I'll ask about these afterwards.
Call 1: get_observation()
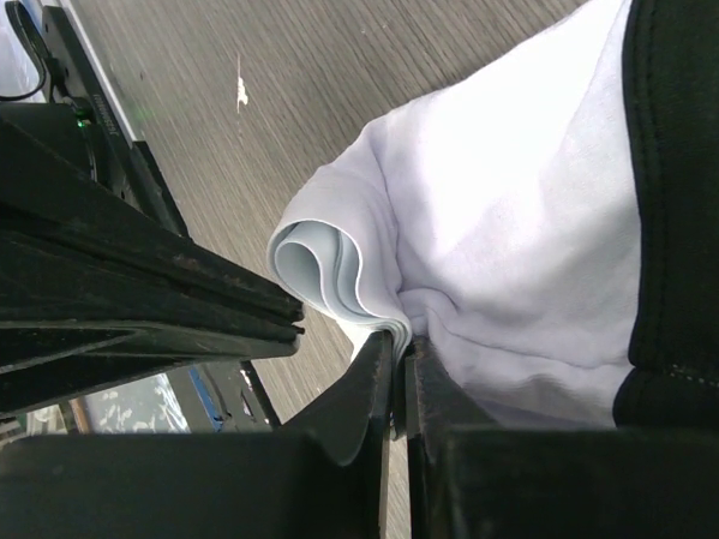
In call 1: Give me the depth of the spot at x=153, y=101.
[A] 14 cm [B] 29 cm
[B]
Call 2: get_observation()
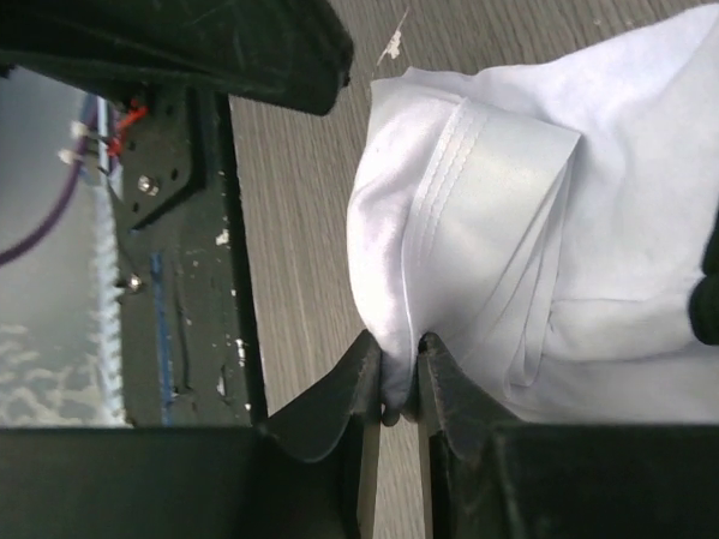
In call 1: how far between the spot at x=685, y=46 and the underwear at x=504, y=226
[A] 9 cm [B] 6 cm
[B]
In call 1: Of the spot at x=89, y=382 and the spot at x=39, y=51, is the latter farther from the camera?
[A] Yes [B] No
[A]
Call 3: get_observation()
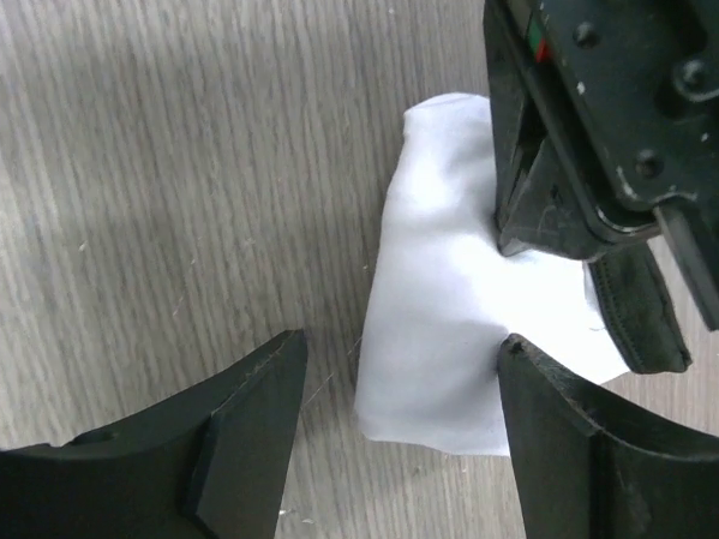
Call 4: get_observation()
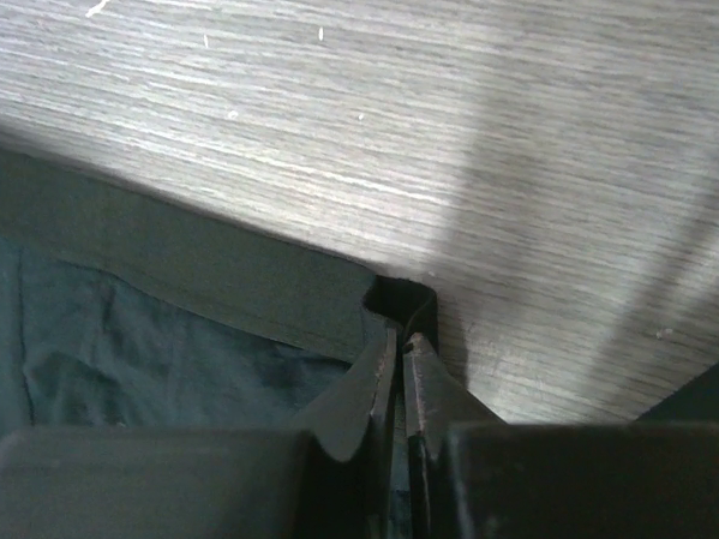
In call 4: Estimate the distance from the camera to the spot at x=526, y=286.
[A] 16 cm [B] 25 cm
[A]
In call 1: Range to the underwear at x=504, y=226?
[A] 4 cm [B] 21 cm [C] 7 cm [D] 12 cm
[D]
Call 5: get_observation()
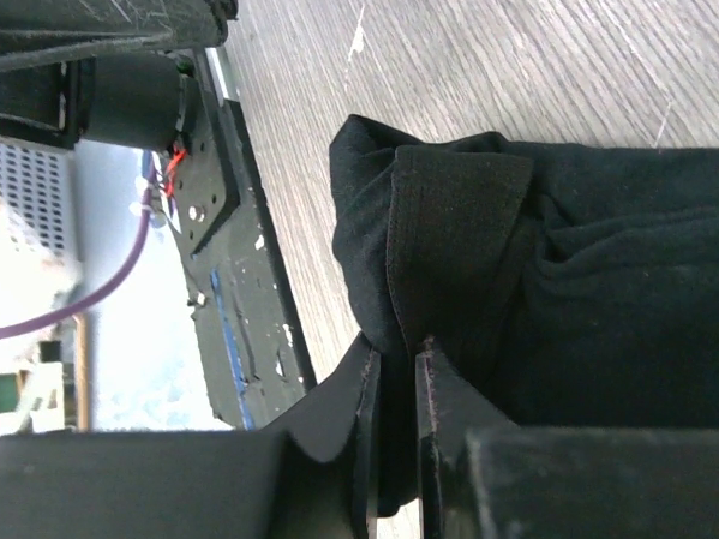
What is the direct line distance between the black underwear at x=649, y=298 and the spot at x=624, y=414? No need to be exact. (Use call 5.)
3 cm
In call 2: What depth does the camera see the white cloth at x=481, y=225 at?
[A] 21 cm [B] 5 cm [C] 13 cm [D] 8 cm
[C]
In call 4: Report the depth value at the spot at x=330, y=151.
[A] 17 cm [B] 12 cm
[A]
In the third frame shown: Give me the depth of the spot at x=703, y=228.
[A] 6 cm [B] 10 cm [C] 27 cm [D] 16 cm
[A]
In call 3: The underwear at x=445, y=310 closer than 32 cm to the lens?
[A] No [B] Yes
[B]
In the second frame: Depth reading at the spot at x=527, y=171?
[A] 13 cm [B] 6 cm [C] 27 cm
[A]
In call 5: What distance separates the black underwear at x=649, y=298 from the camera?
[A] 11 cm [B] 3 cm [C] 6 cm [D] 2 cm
[A]
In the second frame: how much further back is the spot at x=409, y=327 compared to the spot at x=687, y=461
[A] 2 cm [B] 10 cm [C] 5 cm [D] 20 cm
[B]
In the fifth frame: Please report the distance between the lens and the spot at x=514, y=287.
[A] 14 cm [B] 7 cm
[A]
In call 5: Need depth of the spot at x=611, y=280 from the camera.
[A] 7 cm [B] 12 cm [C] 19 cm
[B]
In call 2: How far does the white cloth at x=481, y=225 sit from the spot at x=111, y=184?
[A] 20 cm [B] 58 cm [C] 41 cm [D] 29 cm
[D]
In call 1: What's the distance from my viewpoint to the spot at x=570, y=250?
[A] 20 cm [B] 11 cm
[B]
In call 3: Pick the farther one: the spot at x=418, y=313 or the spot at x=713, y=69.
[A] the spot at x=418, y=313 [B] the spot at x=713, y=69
[A]
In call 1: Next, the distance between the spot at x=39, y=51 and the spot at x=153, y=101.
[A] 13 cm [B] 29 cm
[A]
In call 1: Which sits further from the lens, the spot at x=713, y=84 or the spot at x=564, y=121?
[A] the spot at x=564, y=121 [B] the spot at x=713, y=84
[A]
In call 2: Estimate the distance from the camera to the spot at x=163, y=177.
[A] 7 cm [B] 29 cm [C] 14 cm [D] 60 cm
[B]
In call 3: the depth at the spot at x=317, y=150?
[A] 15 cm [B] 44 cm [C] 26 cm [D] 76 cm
[A]
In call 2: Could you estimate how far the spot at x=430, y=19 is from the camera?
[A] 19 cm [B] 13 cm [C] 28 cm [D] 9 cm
[A]
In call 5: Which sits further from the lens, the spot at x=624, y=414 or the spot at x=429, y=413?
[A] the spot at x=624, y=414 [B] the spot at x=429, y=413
[A]
